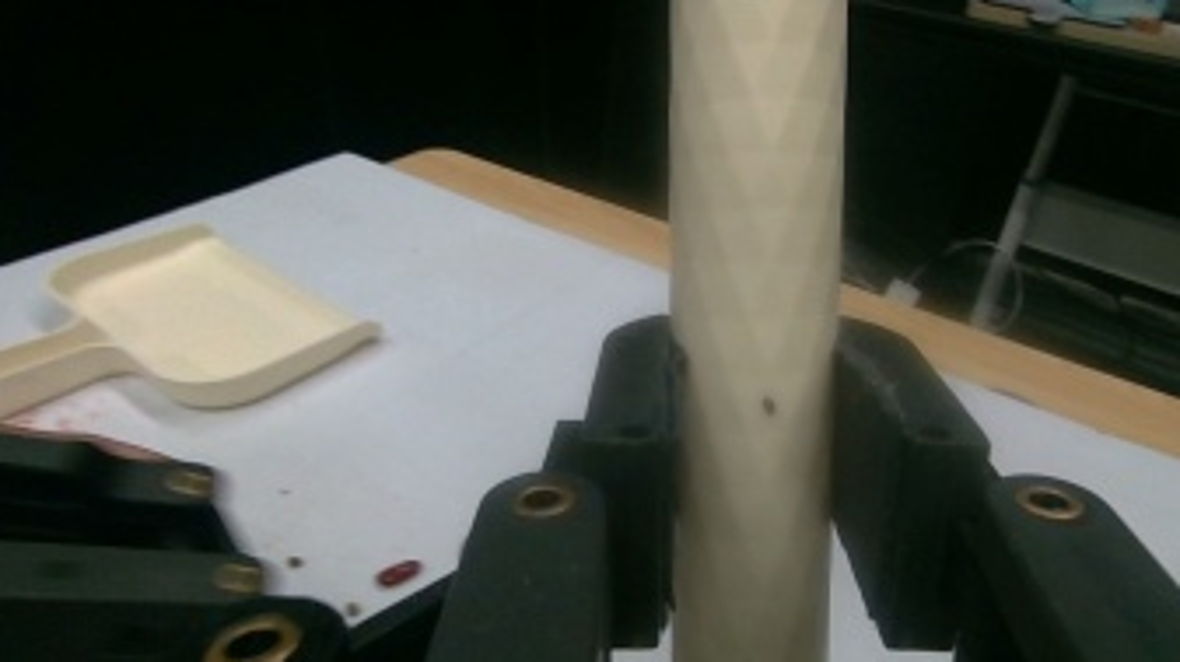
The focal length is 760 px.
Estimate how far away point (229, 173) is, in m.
1.048
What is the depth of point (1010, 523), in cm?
6.8
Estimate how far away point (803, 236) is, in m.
0.090
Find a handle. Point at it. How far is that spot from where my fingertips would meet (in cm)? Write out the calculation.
Where the fingertips would meet: pixel (748, 404), depth: about 11.2 cm
Handle: pixel (26, 373), depth: about 34.8 cm
Ahead = object depth - fingertip depth = 34.8 - 11.2 = 23.6 cm
Right of the fingertips: about -31.4 cm
Down from the fingertips: about -0.1 cm
Straight-line distance = sqrt(ahead^2 + right^2 + down^2) = sqrt(23.6^2 + (-31.4)^2 + (-0.1)^2) = 39.3 cm
